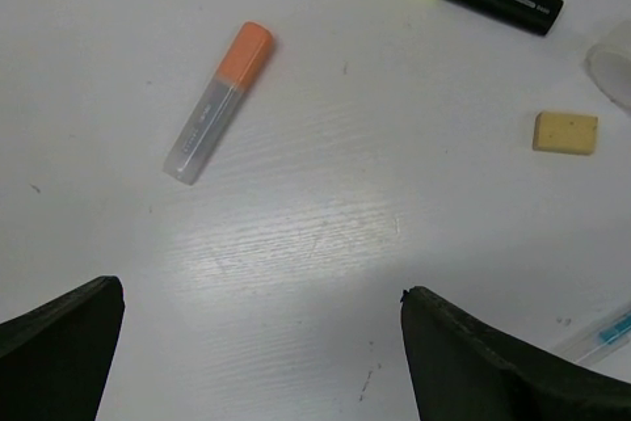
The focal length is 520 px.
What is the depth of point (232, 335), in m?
0.352
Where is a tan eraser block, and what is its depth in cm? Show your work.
Pixel: (560, 131)
Endpoints: (534, 130), (595, 136)
Span in pixels = √((595 − 534)² + (136 − 130)²) = 61 px
Real span ≈ 3.5 cm
Distance from the camera = focal length × real span / span in pixels = 520 × 3.5 / 61 = 29.8 cm
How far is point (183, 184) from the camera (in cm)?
36.4
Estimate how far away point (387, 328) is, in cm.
33.3
